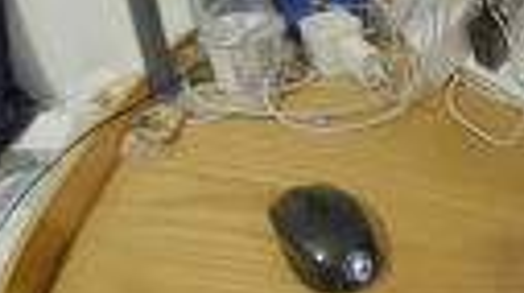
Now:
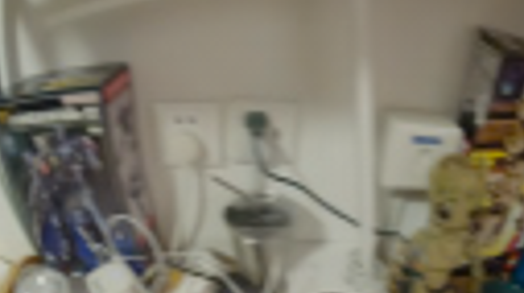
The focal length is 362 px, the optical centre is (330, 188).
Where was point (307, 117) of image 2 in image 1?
out of view
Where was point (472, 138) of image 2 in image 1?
out of view
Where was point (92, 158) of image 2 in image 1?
out of view
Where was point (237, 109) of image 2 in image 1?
out of view
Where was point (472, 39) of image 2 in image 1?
out of view
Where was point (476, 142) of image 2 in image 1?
out of view
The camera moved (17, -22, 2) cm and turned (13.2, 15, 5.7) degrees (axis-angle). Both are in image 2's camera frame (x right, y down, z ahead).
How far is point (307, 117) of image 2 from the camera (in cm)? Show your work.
Match in image 1: out of view, so can't triangulate
Depth by eye ~ 43.9 cm
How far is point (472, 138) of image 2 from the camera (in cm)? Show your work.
Match in image 1: out of view, so can't triangulate
Depth by eye ~ 40.7 cm
